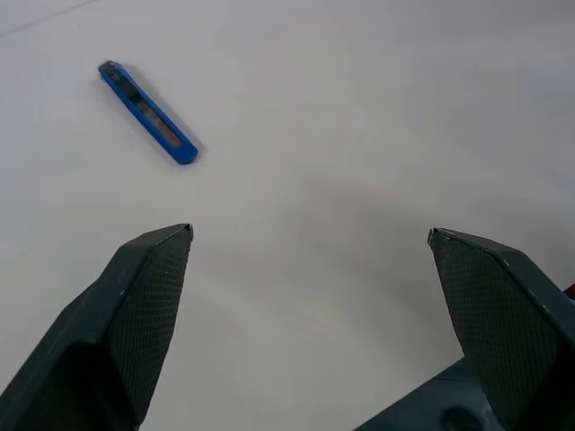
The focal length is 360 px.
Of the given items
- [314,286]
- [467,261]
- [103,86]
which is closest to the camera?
[467,261]

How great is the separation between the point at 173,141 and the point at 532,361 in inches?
8.00

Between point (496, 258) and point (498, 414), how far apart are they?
31mm

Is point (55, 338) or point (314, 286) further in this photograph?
point (314, 286)

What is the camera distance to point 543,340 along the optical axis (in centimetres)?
6.0

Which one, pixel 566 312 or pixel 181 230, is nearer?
pixel 566 312

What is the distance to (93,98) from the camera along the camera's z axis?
0.247m

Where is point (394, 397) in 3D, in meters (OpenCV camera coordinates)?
(0.041, 0.069, 0.133)

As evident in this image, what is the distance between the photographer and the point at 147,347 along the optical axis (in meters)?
0.070

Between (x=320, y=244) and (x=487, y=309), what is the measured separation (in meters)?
0.104

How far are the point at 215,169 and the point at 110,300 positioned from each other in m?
0.147

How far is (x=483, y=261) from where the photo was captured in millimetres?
76

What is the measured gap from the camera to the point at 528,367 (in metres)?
0.062

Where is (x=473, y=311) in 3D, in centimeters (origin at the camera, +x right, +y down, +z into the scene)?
(4.2, 2.1, 7.8)

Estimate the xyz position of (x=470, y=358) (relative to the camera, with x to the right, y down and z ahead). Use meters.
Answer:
(0.042, 0.032, 0.079)

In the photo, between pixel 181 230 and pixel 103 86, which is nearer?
pixel 181 230

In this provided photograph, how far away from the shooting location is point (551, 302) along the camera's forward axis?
0.062 meters

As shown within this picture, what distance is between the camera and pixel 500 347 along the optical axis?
6.9 centimetres

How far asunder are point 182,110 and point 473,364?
0.211 m

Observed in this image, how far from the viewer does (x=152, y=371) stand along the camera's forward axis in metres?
0.073

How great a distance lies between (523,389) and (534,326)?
12mm

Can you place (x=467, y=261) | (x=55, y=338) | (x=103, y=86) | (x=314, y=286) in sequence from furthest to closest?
(x=103, y=86), (x=314, y=286), (x=467, y=261), (x=55, y=338)

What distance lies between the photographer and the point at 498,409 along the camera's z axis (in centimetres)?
6.8
